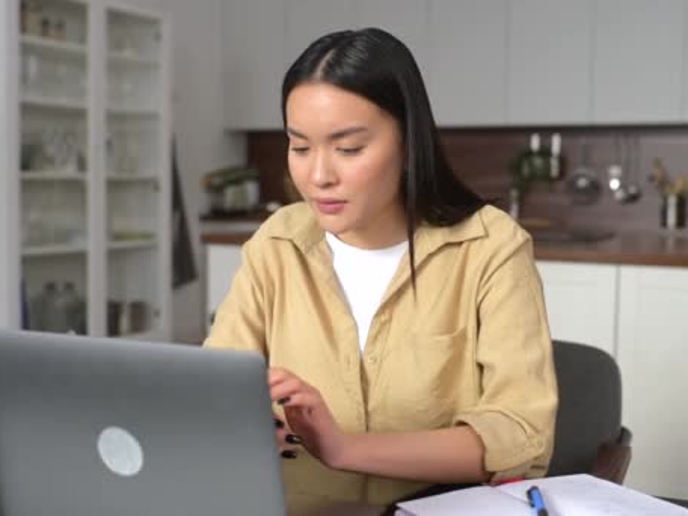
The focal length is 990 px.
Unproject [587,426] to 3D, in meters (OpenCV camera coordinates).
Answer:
(0.36, 0.25, 1.47)

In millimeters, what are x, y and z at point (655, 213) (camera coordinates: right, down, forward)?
(1553, -222, 4969)

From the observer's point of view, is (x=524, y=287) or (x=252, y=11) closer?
(x=524, y=287)

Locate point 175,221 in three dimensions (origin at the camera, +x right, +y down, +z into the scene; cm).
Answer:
(-92, -20, 542)

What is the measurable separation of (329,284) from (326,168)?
24 cm

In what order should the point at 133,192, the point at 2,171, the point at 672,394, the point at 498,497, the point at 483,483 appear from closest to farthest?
the point at 498,497, the point at 483,483, the point at 672,394, the point at 2,171, the point at 133,192

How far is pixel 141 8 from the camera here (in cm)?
495

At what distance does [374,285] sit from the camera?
1.32 m

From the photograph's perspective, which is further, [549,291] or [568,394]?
[549,291]

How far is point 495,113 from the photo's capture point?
16.6ft

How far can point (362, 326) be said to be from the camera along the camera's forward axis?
1304 mm

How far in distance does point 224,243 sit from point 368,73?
215 cm

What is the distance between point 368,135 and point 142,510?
512 millimetres

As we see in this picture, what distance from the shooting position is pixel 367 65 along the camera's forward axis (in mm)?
1137

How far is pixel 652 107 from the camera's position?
4670 mm

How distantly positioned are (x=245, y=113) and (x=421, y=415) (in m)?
4.68

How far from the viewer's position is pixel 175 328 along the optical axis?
573cm

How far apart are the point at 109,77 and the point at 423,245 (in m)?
4.03

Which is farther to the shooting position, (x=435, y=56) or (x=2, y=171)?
(x=435, y=56)

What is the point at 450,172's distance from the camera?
128cm

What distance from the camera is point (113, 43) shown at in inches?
195

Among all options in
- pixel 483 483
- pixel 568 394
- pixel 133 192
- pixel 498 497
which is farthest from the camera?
pixel 133 192

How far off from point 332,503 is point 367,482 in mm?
299
